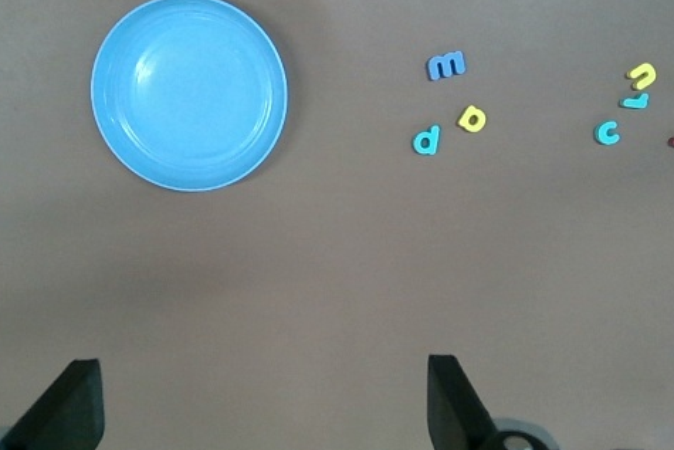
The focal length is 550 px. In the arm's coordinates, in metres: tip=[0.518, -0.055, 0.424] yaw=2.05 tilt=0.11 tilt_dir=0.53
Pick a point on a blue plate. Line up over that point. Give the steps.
Blue plate: at (189, 94)
Spot straight below the gripper: (290, 139)
Error right in the image ≈ -0.103 m
Error up in the image ≈ 0.050 m
Image right, in the arm's axes = (cos(yaw), sin(yaw)) = (cos(2.05), sin(2.05)) = (-0.461, 0.887)
Image up, in the arm's axes = (-sin(yaw), cos(yaw)) = (-0.887, -0.461)
Move = error right × image right + error up × image up = -0.103 × (-0.461, 0.887) + 0.050 × (-0.887, -0.461) = (0.003, -0.114) m
Goal = tip + move = (0.518, -0.055) + (0.003, -0.114) = (0.521, -0.169) m
Distance to move = √(0.003² + (-0.114)²) = 0.114 m
Lined up already (within 0.02 m)? 0.114 ≥ 0.02, so no
